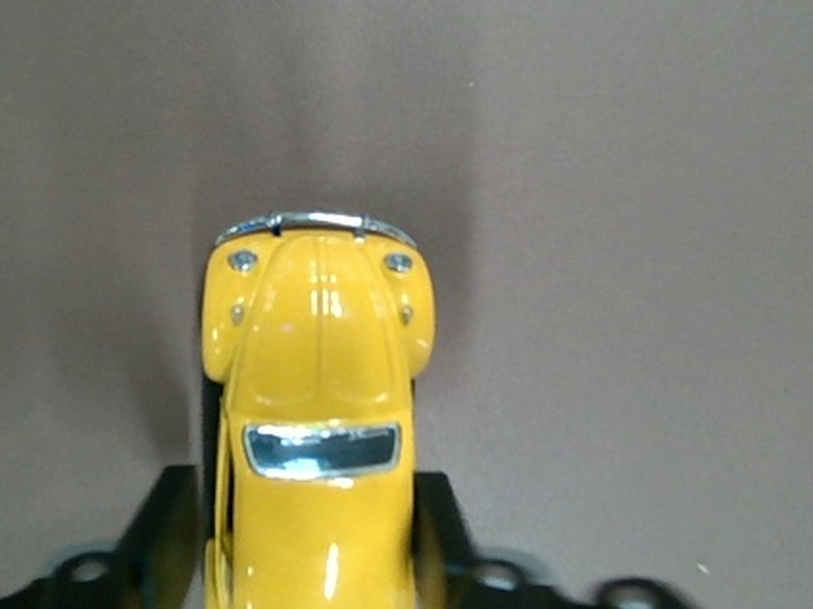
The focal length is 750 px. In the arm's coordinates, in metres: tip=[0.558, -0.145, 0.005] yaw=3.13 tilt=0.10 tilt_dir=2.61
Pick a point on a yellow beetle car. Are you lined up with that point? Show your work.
Yellow beetle car: at (314, 448)
Where the gripper would land: (309, 509)
Offset right in the image: about 0.001 m
Offset up in the image: about 0.025 m
Image right, in the arm's axes = (cos(yaw), sin(yaw)) = (cos(3.13), sin(3.13)) = (-1.000, 0.012)
Image up, in the arm's axes = (-sin(yaw), cos(yaw)) = (-0.012, -1.000)
Move = offset right * image right + offset up * image up = 0.001 * (-1.000, 0.012) + 0.025 * (-0.012, -1.000) = (-0.001, -0.025) m
Goal = tip + move = (0.558, -0.145) + (-0.001, -0.025) = (0.557, -0.170) m
Distance to move = sqrt((-0.001)^2 + (-0.025)^2) = 0.025 m
Lined up (within 0.02 m)? 0.025 >= 0.02, so no
